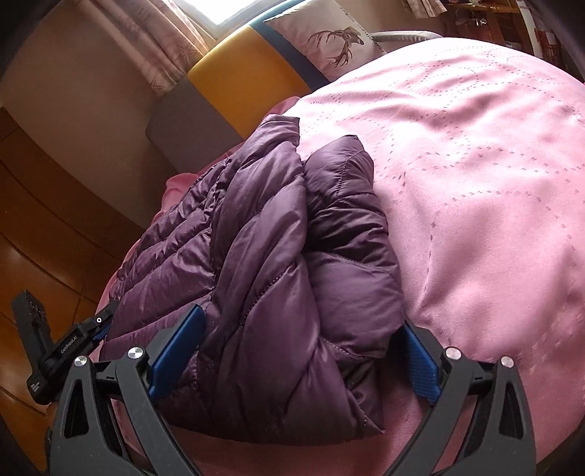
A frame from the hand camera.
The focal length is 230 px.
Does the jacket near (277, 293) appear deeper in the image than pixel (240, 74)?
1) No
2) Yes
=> 1
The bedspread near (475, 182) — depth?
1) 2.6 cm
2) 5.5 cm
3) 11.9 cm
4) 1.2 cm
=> 3
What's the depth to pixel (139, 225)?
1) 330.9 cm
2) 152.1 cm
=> 2
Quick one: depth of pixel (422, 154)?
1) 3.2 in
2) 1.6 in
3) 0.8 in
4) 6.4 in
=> 4
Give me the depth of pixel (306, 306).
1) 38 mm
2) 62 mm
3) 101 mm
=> 3
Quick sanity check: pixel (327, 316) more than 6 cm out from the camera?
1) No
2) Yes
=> 2
